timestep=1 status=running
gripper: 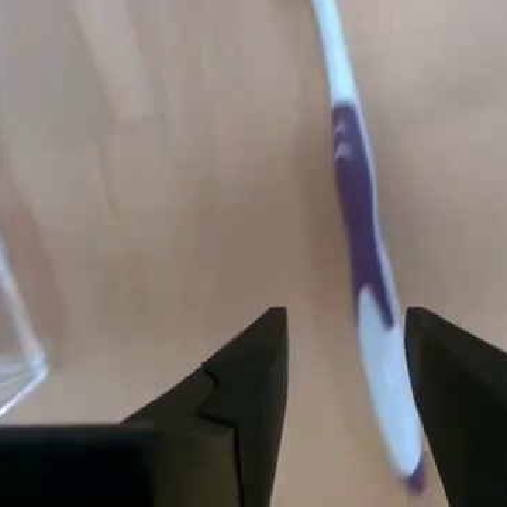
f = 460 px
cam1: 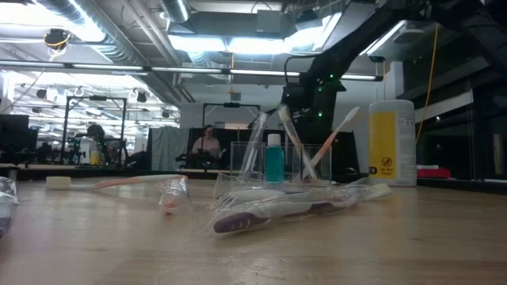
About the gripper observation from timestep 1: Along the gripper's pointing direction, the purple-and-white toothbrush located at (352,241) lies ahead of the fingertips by 2.7 cm.
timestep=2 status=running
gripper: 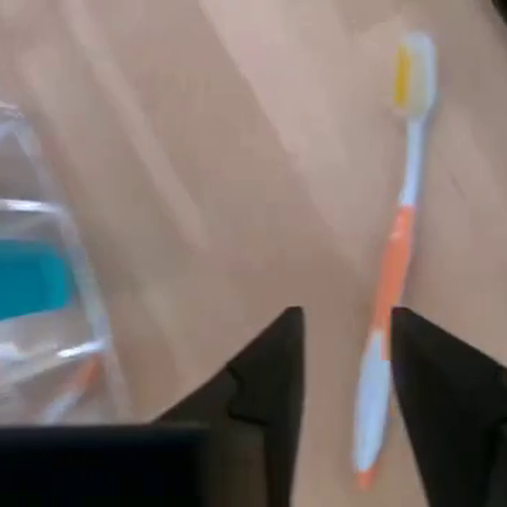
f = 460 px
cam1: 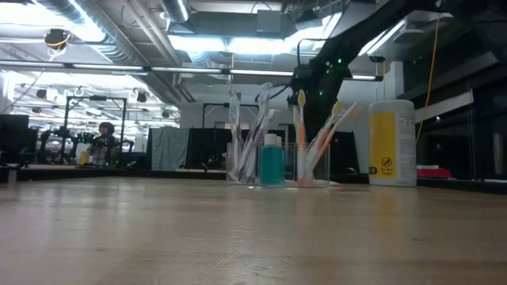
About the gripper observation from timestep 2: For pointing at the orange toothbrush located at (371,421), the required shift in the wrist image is down.
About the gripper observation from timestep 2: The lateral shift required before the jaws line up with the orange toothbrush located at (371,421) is 1.5 cm right.
